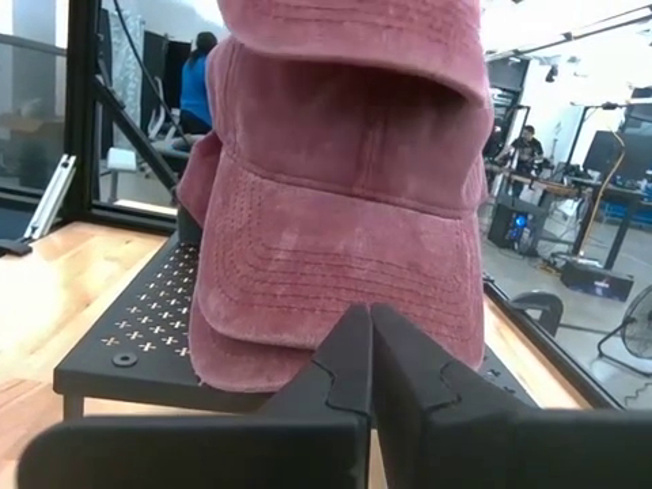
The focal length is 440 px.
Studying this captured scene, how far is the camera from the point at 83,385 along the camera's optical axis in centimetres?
17.2

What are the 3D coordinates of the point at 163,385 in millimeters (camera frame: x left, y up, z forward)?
(65, -56, 175)

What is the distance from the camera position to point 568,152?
5110 millimetres

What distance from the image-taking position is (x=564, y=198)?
16.051 feet

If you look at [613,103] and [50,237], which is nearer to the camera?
[50,237]

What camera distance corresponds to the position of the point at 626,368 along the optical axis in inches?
106.36

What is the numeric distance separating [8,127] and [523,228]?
482.6 centimetres

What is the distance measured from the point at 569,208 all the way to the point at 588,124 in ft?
3.468

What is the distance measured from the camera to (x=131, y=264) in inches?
23.97

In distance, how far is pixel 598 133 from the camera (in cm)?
448.8

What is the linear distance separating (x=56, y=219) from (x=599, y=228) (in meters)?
5.101

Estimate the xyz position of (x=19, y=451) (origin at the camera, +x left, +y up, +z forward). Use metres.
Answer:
(0.203, -0.137, 0.288)

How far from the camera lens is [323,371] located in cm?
6.9

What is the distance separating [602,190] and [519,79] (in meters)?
1.909

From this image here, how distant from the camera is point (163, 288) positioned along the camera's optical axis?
253 millimetres

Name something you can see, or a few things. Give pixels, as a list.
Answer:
- maroon hat [338,232]

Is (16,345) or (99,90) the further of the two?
(99,90)

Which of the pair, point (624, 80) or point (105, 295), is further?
point (624, 80)
